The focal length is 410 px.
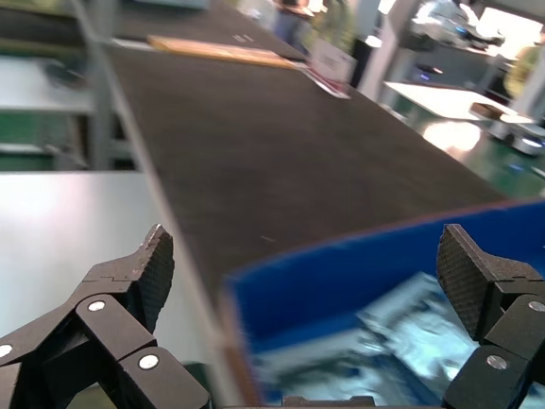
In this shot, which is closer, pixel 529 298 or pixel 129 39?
pixel 529 298

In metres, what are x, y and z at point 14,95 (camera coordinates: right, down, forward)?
(-0.786, -0.331, 1.260)

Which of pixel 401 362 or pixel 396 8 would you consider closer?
pixel 401 362

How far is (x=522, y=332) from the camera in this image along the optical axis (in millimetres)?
88

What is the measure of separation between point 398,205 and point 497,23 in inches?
183.01

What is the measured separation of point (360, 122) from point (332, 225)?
18.77 inches

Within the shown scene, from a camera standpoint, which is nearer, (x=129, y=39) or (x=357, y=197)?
(x=357, y=197)

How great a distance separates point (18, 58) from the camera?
147.0 cm

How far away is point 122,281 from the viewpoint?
0.112 m

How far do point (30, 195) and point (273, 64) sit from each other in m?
0.765

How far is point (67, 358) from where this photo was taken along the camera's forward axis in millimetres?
92

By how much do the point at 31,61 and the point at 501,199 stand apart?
154.9 cm

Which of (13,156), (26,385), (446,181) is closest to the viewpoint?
(26,385)

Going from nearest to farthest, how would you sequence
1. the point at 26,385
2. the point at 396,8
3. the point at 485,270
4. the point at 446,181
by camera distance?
the point at 26,385 < the point at 485,270 < the point at 446,181 < the point at 396,8

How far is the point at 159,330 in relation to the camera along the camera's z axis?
1.999 feet

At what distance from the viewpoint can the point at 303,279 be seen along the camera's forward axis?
0.363m

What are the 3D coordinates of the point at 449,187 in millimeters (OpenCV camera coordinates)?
(348, -33, 806)

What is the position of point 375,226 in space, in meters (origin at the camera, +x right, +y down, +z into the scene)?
(0.158, 0.034, 0.631)

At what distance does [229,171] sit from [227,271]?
229 millimetres

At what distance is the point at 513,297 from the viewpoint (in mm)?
106

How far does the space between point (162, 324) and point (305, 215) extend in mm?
270

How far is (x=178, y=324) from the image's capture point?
625 mm

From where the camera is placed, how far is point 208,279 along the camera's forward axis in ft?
1.485
